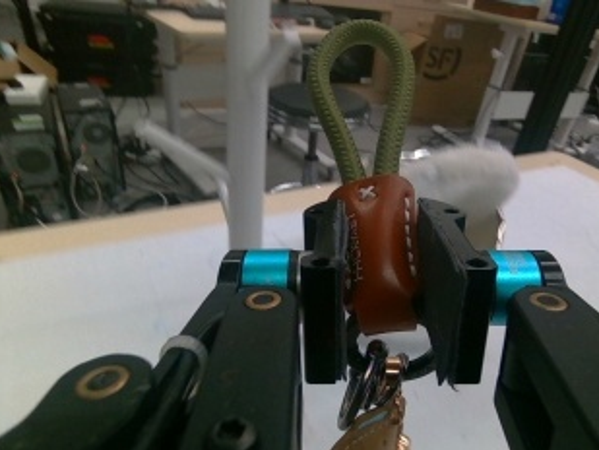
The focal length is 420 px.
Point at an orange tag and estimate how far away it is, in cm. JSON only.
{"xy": [378, 196], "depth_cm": 11.4}
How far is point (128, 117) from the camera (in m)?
2.09
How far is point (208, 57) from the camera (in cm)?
184.1
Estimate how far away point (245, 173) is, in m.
0.22
